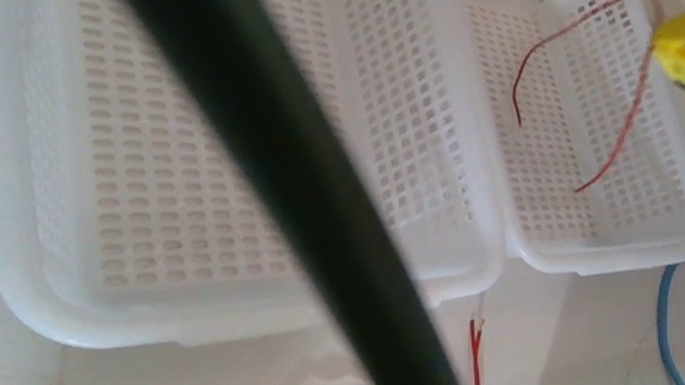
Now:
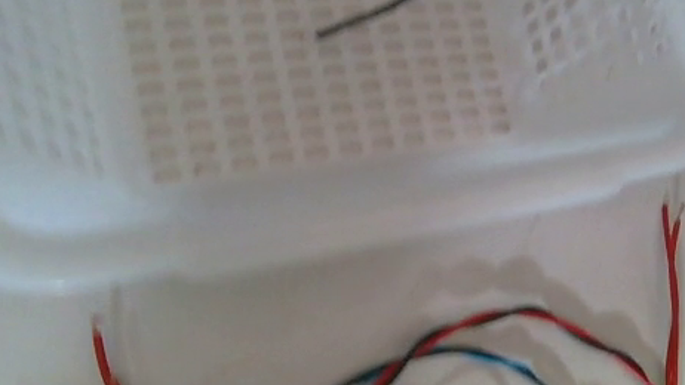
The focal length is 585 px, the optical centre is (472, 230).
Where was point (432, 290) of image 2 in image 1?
[305, 374]
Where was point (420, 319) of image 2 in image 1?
out of view
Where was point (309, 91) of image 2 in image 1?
[227, 226]
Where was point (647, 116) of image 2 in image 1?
[457, 259]
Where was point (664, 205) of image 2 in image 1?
[472, 320]
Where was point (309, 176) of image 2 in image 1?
[222, 287]
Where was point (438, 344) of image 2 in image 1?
out of view
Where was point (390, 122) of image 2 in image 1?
[284, 251]
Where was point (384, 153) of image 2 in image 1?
[278, 273]
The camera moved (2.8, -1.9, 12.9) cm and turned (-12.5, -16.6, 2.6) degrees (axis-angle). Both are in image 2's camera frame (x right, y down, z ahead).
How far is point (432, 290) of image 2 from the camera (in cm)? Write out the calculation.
Match in image 1: (305, 374)
Lens distortion: small
Without the rotation = (305, 374) rotated by (12.5, 16.6, -2.6) degrees = (485, 243)
Shift in x = 485 - 432 = 53 px
Pixels from centre = 485 - 472 = 13 px
Depth = (focal length · move right - pixels from centre · move ahead) / shift = (585 · 2.8 - 13 · 12.9) / 53 = (1638 - 167.7) / 53 = 1470.3 / 53 = 27.7 cm
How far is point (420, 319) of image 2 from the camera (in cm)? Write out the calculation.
Match in image 1: out of view, so can't triangulate
Estimated depth ≈ 27.9 cm
